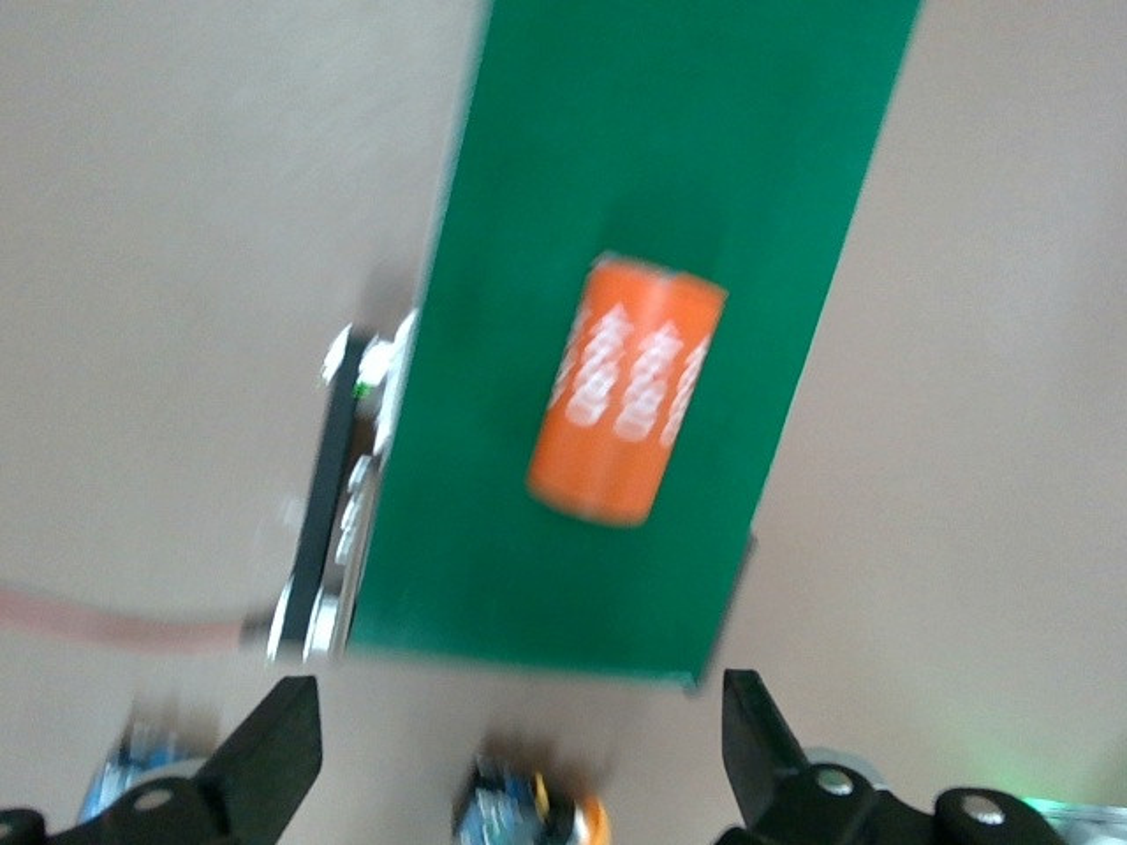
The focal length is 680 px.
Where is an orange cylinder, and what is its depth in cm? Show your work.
Position in the image: (647, 317)
Edge pixels: (559, 371), (683, 412)
Apparent span = sqrt((683 - 559)^2 + (412 - 371)^2) = 131 px
Real span: about 4.7 cm
Depth = focal length * real span / apparent span = 680 * 4.7 / 131 = 24.4 cm
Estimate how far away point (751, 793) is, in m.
0.126
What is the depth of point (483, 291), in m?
0.238
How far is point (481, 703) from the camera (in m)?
0.359
